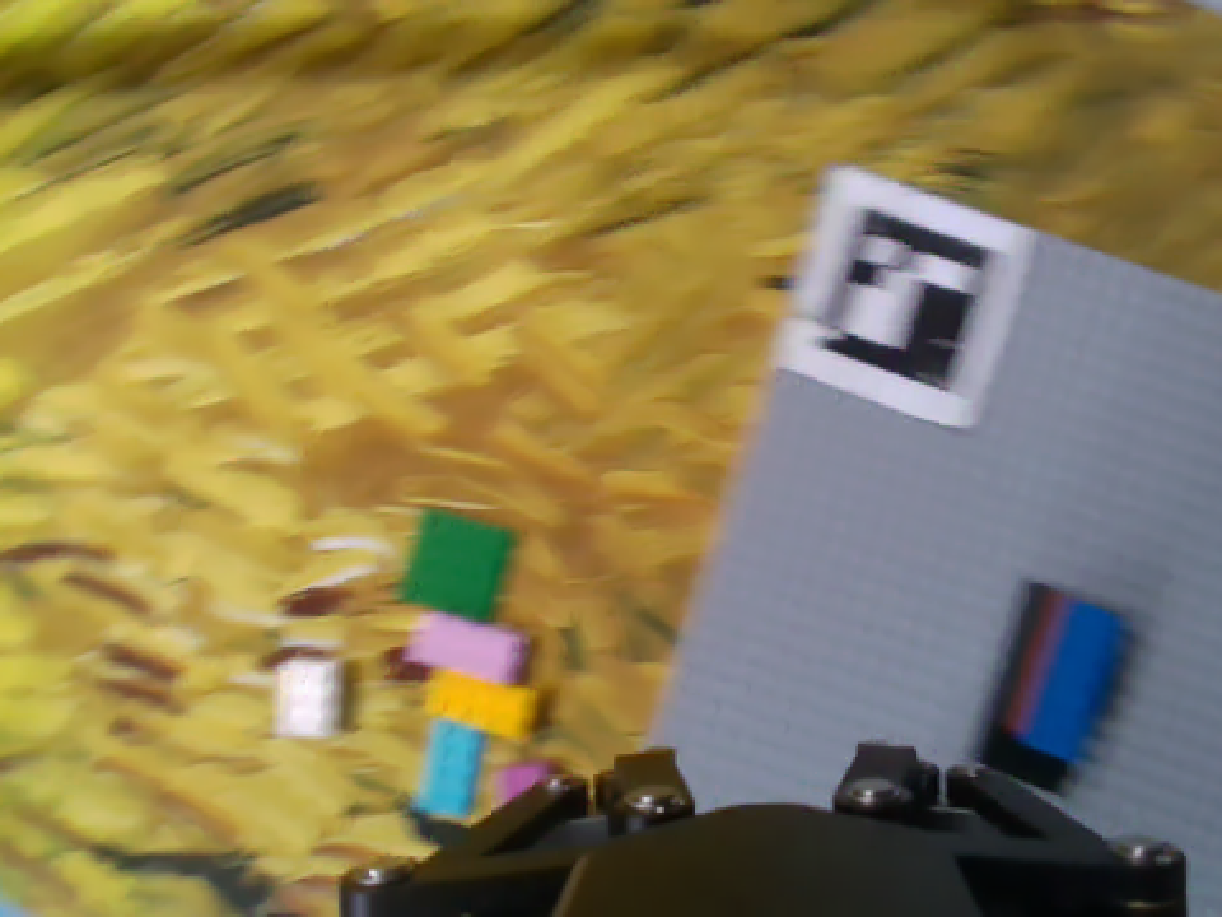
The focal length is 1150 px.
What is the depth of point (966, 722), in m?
0.386
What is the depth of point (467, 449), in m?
0.382
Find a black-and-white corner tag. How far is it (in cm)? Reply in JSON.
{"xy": [910, 289], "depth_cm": 38.4}
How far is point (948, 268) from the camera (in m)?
0.384
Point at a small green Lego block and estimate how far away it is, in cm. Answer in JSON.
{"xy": [462, 548], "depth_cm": 38.2}
